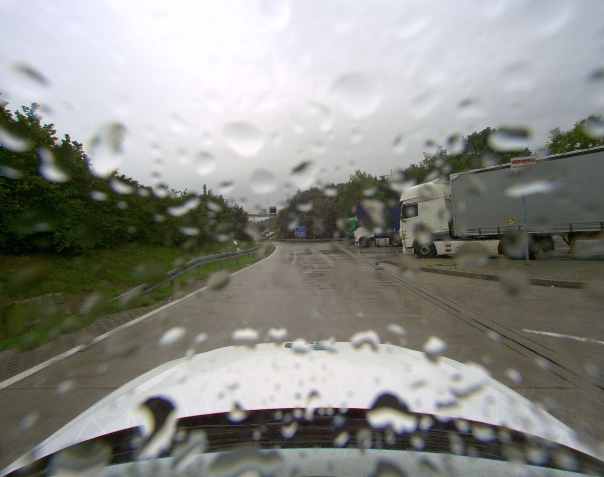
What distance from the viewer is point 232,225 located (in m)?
31.3

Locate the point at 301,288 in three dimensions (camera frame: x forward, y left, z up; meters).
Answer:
(8.50, 0.01, -1.45)

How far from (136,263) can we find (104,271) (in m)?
2.13

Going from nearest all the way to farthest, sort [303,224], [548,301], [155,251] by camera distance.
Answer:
[548,301] < [155,251] < [303,224]

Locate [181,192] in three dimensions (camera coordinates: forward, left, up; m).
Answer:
(20.90, 8.69, 3.28)

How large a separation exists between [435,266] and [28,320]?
1144cm

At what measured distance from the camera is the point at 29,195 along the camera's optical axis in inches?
346

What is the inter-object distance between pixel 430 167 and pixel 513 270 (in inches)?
1135

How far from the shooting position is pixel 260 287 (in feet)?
27.7

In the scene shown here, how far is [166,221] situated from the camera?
1565 centimetres

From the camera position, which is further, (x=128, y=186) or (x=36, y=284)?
(x=128, y=186)

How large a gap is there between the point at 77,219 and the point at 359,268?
11.0 meters

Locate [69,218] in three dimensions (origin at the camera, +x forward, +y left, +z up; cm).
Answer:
(970, 778, 68)

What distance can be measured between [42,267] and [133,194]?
5.38 meters

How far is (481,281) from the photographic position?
8.08 meters

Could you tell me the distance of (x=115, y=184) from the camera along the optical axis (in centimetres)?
1166

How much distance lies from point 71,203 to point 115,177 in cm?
336

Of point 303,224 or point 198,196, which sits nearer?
point 198,196

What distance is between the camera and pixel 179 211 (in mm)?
17172

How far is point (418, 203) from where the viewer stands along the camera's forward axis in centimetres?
1455

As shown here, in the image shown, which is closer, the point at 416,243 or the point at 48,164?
the point at 48,164

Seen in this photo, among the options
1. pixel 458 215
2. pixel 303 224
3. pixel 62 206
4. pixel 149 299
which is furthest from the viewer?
pixel 303 224

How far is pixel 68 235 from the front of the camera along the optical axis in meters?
9.46
